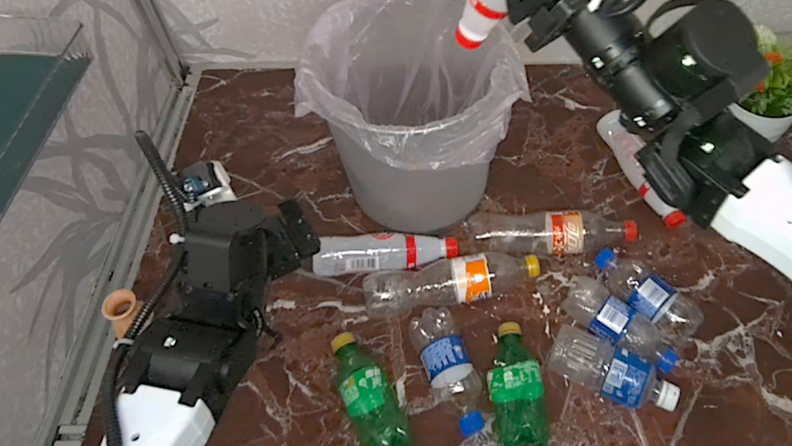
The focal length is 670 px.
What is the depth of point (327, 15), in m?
0.896
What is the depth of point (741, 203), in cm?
49.2
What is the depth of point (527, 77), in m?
0.884
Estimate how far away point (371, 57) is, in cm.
97.6
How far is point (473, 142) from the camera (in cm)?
81.4
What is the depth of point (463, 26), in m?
0.663
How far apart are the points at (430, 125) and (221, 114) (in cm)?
54.4
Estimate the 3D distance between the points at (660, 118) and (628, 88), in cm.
3.5
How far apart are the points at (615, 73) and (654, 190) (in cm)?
9.9
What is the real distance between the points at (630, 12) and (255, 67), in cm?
88.4
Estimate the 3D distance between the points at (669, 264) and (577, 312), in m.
0.182
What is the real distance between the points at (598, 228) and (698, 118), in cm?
50.8
